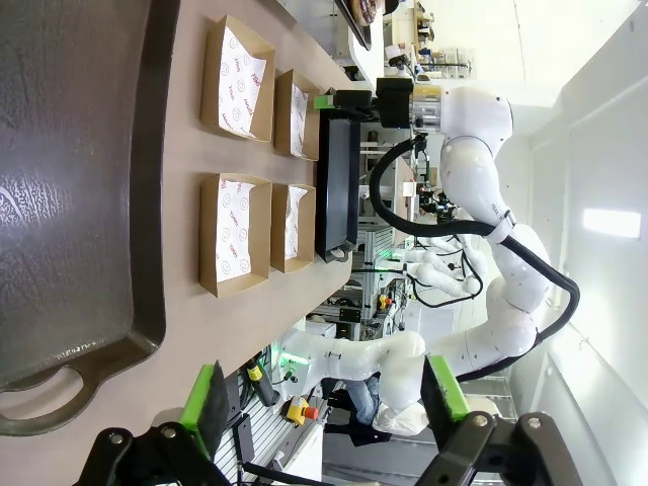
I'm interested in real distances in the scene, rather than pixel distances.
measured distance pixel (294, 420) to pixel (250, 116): 36 inches
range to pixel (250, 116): 20 inches
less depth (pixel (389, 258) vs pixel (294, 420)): pixel (294, 420)
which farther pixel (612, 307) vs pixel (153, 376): pixel (612, 307)
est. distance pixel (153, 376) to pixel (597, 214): 132 inches
